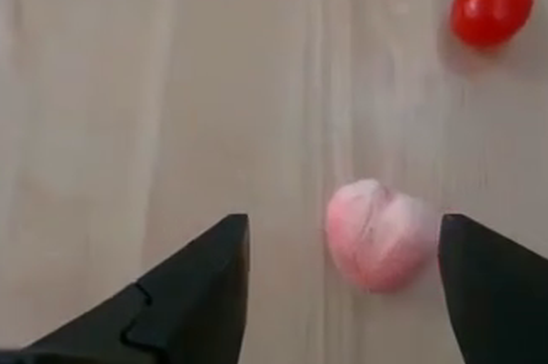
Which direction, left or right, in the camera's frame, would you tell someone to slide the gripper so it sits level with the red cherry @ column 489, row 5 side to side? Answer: Right
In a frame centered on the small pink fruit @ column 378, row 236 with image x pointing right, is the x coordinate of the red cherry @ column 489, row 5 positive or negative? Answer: Positive
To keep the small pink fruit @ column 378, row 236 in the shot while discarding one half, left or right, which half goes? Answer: Left
